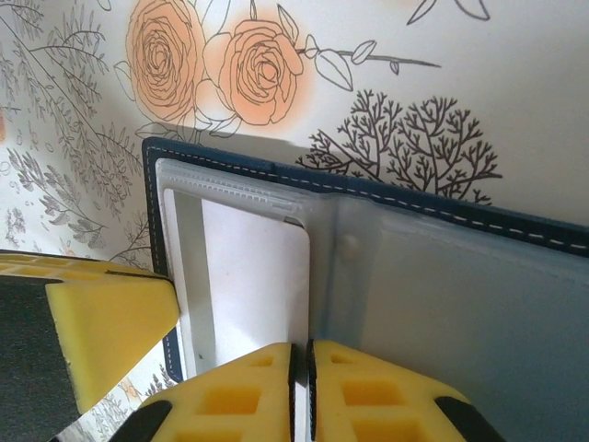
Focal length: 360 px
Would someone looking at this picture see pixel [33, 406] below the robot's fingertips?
yes

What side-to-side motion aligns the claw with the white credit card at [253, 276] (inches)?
left: 0.5 in

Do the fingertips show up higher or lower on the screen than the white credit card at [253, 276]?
lower

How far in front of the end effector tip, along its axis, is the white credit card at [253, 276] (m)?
0.016 m

